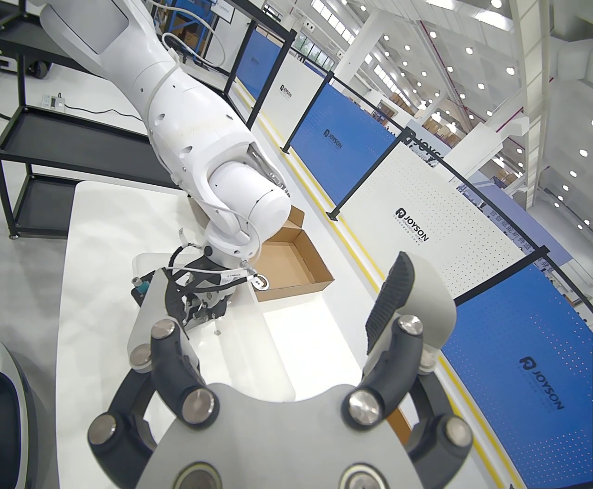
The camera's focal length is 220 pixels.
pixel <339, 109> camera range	212cm
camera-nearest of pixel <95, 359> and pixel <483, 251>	pixel <95, 359>
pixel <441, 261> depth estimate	155cm
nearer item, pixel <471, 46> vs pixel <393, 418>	pixel <393, 418>
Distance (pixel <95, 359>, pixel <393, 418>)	57cm
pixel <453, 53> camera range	395cm
